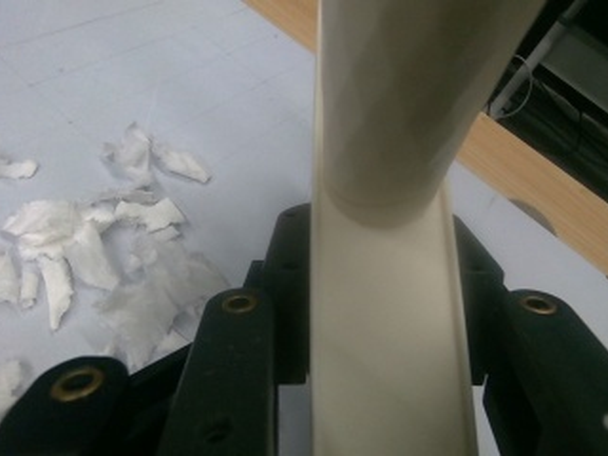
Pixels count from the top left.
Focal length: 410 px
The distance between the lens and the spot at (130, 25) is 9.8 in.
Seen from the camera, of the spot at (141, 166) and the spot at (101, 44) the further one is the spot at (101, 44).
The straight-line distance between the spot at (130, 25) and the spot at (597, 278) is 12.2 in.
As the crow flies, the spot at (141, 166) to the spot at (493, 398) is 7.0 in.
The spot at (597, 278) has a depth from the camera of 8.9 in.
